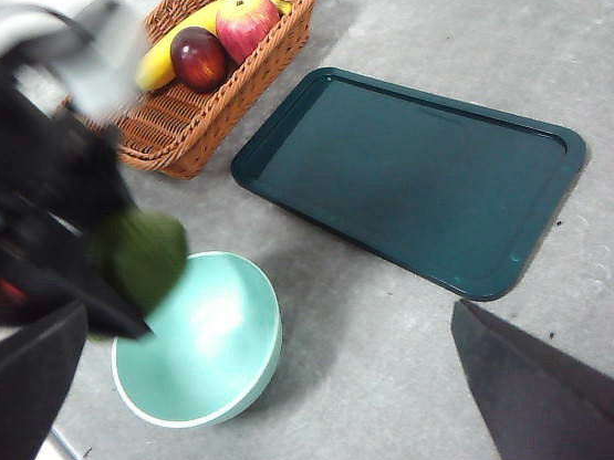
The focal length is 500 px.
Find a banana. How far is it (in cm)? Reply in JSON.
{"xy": [166, 49], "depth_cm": 55.3}
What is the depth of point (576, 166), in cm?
37.3
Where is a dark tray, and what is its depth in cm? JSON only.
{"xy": [415, 181], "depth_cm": 41.2}
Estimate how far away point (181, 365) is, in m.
0.37
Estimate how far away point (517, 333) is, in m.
0.10
